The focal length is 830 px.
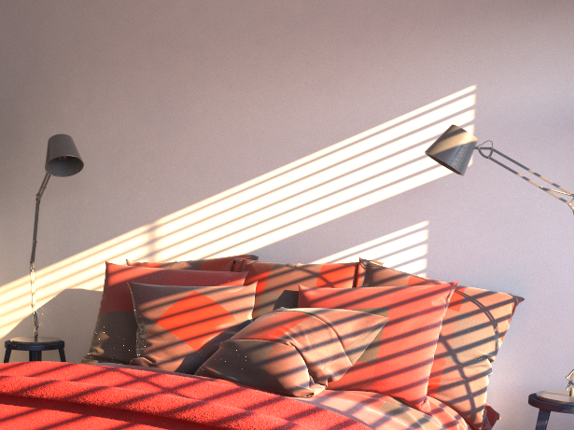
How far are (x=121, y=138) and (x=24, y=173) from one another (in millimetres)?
731

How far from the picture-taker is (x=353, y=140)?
4.26m

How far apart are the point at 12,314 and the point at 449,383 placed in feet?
9.50

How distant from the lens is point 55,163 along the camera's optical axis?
4287mm

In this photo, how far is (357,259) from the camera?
13.8 feet

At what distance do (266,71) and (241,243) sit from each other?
0.92 m

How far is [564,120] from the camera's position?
3.86m

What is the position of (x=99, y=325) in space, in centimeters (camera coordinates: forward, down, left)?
(396, 54, 91)

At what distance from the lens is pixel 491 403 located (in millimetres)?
3924

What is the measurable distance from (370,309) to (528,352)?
35.0 inches

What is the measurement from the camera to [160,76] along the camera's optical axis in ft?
15.5

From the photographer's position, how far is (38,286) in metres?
5.01

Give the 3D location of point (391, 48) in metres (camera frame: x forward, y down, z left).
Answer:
(4.20, -0.81, -0.51)

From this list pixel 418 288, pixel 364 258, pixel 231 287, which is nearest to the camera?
pixel 418 288

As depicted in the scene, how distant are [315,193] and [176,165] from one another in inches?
33.4

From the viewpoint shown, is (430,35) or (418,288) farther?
(430,35)

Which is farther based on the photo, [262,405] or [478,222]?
[478,222]

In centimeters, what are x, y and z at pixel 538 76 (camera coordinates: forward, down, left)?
(392, -63, -115)

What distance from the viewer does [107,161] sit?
4833 millimetres

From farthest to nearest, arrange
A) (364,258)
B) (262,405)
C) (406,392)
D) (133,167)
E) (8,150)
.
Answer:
1. (8,150)
2. (133,167)
3. (364,258)
4. (406,392)
5. (262,405)

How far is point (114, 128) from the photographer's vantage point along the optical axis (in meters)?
4.82

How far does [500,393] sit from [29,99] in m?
3.23

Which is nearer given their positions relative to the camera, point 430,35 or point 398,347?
point 398,347
